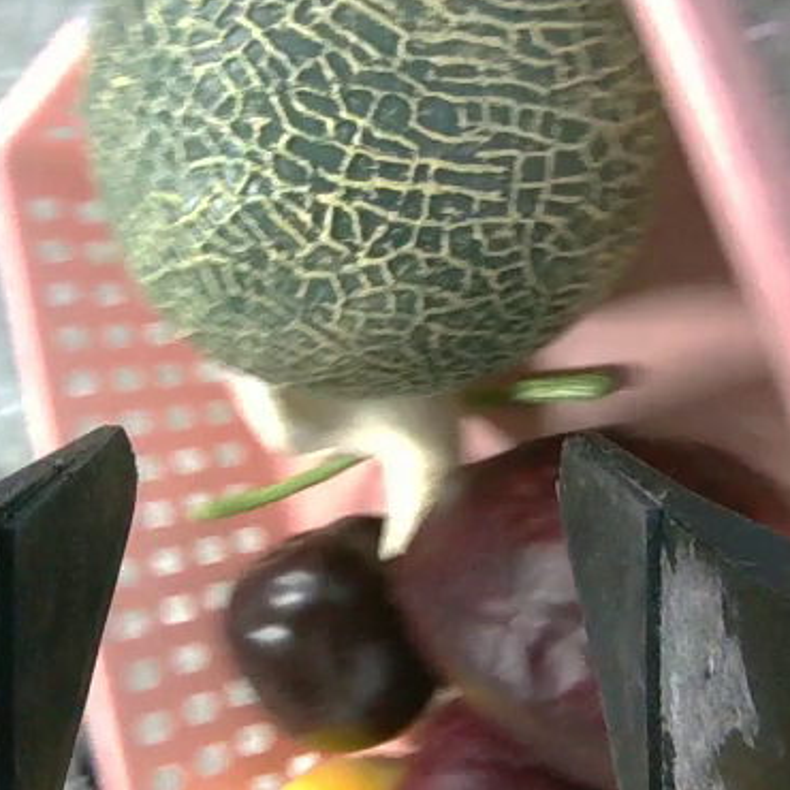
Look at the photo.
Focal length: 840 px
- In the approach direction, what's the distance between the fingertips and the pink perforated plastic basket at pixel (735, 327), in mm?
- about 46 millimeters
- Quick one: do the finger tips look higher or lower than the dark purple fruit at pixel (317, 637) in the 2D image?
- higher
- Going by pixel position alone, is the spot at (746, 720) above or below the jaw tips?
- below
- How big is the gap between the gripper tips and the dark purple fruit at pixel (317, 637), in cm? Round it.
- about 9 centimeters
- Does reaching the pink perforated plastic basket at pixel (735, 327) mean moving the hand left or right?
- right
